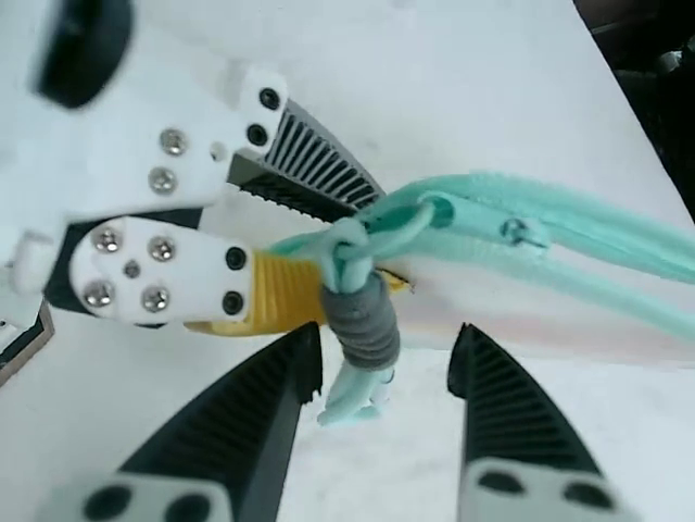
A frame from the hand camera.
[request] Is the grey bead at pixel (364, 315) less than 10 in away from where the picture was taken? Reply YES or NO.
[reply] YES.
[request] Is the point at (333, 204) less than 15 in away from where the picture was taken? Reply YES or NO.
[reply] YES.
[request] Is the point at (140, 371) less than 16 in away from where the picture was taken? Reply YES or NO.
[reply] YES.
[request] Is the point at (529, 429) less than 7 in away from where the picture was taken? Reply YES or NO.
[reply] YES.
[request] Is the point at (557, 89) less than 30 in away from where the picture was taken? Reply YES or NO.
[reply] YES.
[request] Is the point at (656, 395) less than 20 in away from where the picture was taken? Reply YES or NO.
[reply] YES.
